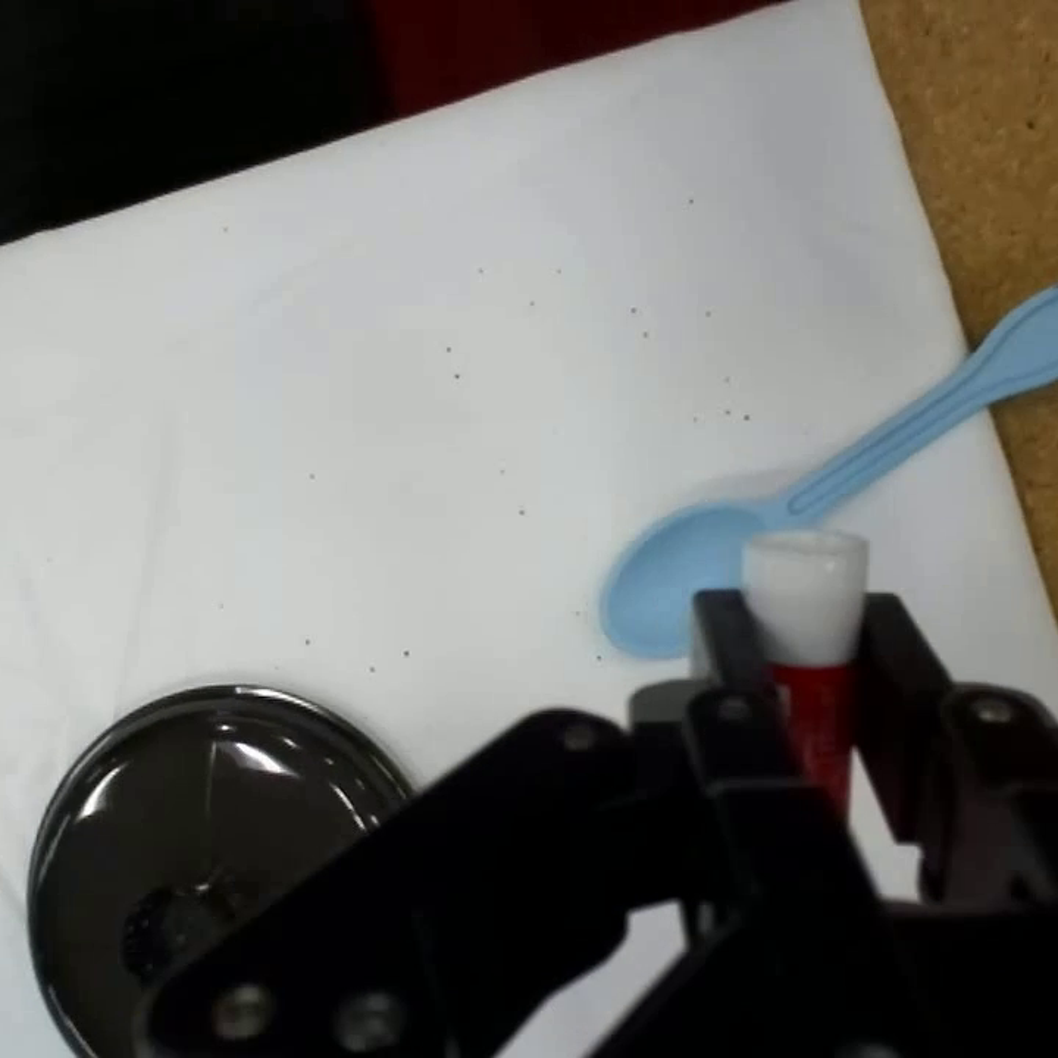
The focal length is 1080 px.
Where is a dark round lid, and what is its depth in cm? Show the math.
Pixel: (222, 791)
Endpoints: (35, 970), (319, 707)
Size in pixels = sqrt((319 - 35)^2 + (970 - 707)^2) = 387 px
Physical size: about 10.9 cm
Depth = focal length * physical size / size in pixels = 1080 * 10.9 / 387 = 30.4 cm
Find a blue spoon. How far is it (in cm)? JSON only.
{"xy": [679, 560], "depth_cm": 27.7}
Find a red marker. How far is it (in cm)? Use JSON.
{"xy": [804, 567], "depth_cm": 15.6}
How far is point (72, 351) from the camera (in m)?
0.31
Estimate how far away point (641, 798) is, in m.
0.12
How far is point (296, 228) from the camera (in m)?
0.30
